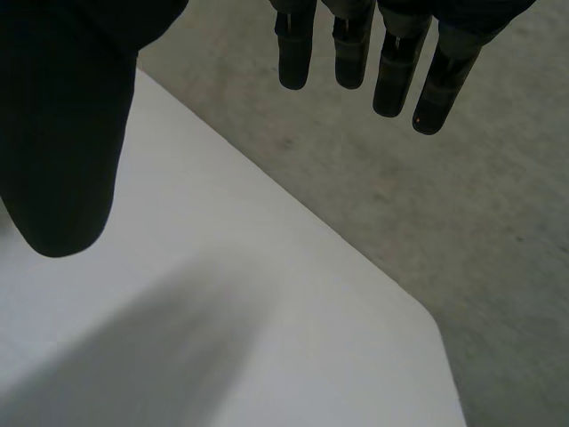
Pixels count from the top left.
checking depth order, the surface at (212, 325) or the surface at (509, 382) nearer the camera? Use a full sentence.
Looking at the surface at (212, 325) and the surface at (509, 382), what sits nearer the lens is the surface at (212, 325).
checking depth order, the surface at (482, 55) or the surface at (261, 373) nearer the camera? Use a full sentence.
Looking at the surface at (482, 55) and the surface at (261, 373), what sits nearer the lens is the surface at (261, 373).
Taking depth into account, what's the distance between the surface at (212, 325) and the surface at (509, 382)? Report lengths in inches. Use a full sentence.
The 3D distance between the surface at (212, 325) and the surface at (509, 382) comes to 26.8 inches.
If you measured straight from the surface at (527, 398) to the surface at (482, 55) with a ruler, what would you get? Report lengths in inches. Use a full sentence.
Measured in 3D, the distance from the surface at (527, 398) to the surface at (482, 55) is 25.5 inches.
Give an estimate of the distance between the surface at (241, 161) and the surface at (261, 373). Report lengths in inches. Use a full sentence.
The surface at (261, 373) lies at a distance from the surface at (241, 161) of about 17.1 inches.
